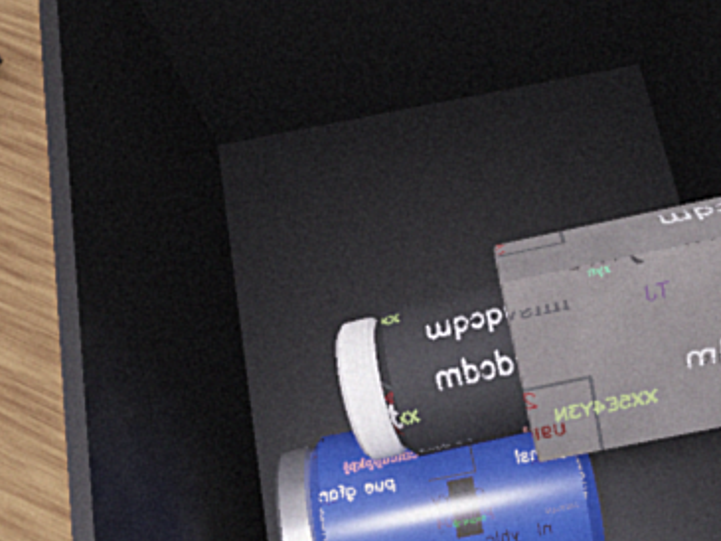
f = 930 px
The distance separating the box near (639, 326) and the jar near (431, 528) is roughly 5.1 inches.
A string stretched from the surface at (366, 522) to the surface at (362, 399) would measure 2.3 inches.
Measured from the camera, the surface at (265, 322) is 20.0 inches away.
